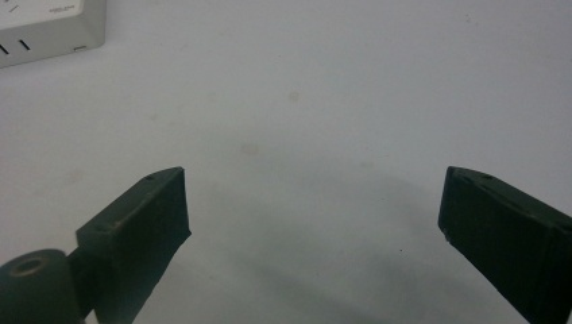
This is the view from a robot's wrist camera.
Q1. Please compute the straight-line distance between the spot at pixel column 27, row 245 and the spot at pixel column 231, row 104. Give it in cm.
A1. Around 11.4 centimeters, point to point.

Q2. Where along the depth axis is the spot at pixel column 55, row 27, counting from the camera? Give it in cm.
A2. It's roughly 18.4 centimeters from the lens.

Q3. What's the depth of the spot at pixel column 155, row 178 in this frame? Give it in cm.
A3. Depth: 8.4 centimeters.

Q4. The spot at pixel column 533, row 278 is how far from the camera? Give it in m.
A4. 0.063 meters, roughly.

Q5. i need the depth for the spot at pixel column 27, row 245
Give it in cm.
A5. About 12.7 centimeters from the camera.

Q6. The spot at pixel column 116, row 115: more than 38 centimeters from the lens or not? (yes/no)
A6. no

